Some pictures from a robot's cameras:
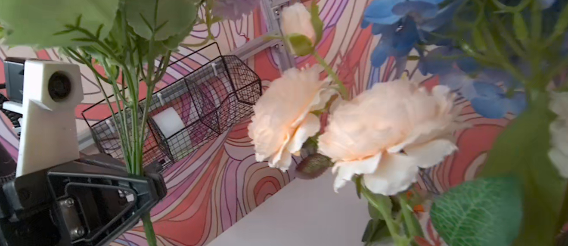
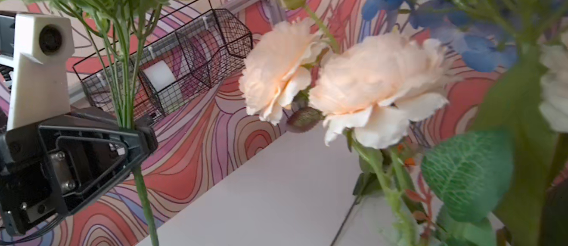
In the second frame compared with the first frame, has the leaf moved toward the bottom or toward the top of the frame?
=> toward the top
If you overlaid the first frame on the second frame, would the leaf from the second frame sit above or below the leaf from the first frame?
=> above
